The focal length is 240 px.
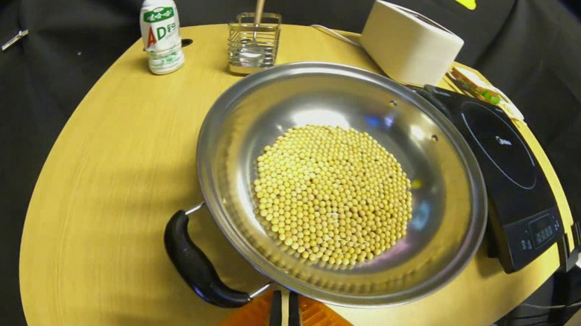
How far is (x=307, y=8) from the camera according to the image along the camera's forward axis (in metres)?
0.594

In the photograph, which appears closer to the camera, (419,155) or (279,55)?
(419,155)

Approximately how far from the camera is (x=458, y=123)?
0.298m

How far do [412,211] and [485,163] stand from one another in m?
0.158

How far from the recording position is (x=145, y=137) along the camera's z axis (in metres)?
0.266

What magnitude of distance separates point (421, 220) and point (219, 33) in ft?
1.941

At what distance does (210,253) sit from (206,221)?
0.118 feet

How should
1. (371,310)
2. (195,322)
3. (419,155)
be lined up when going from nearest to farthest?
(195,322) < (371,310) < (419,155)

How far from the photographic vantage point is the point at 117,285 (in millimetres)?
151

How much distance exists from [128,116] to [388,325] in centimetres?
43.6

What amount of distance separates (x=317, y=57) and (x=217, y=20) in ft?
1.240

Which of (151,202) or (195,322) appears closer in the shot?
(195,322)

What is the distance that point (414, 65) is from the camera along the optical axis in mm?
367

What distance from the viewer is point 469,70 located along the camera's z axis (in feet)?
2.129

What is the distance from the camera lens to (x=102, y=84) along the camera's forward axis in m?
0.328

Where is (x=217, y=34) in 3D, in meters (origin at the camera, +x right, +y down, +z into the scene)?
(-0.172, -0.359, 0.482)

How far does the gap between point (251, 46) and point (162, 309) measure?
40.3 cm

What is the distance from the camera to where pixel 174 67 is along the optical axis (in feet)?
1.164

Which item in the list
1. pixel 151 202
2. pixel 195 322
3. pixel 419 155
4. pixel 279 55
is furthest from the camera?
pixel 279 55

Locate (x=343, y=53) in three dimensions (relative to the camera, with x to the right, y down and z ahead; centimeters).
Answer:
(12.2, -29.2, 49.2)

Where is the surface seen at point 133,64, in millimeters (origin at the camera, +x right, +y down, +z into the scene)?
(-318, -243, 376)

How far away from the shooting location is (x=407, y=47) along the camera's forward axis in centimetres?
35.1

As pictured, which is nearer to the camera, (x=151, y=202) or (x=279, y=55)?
(x=151, y=202)
